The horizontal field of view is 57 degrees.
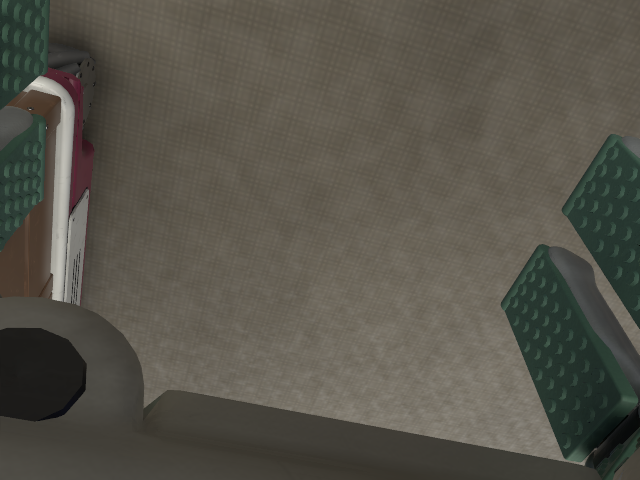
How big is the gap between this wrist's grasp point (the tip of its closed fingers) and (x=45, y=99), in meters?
0.517

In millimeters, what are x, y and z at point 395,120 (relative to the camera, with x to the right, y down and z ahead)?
(97, -154, 760)

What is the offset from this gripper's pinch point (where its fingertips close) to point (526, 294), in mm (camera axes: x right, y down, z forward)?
(50, 29, 13)

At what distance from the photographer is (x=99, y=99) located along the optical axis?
743 mm

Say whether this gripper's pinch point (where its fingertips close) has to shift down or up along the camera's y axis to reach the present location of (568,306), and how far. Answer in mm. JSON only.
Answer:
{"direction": "down", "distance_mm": 30}

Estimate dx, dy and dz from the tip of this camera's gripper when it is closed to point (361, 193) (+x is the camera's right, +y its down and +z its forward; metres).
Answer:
(0.059, -0.049, 0.697)

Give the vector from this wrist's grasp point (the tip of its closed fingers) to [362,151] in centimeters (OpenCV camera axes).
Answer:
(5.7, -10.2, 65.9)

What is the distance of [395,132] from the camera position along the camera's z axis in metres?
0.770

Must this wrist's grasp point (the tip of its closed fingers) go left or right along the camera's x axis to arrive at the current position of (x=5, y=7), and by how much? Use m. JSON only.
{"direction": "left", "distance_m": 0.048}

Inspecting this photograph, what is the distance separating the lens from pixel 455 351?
101.3 cm

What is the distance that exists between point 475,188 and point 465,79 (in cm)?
16.1

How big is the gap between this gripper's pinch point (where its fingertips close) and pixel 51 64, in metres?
0.617

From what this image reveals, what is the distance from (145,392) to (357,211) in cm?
54.1

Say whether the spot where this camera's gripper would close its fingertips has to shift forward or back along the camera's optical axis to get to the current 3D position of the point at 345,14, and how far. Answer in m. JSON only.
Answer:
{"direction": "forward", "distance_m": 0.554}

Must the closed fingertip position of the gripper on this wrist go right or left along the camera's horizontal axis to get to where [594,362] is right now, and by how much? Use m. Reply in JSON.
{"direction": "right", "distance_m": 0.053}

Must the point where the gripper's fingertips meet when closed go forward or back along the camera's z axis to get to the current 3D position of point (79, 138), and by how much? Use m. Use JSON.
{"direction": "forward", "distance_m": 0.522}

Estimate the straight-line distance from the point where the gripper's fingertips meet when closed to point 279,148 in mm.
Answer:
666

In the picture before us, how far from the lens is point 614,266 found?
11.3 cm

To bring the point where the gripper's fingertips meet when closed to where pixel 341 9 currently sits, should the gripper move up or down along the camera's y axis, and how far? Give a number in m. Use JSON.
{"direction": "up", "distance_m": 0.248}

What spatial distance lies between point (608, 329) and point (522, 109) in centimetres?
68.9
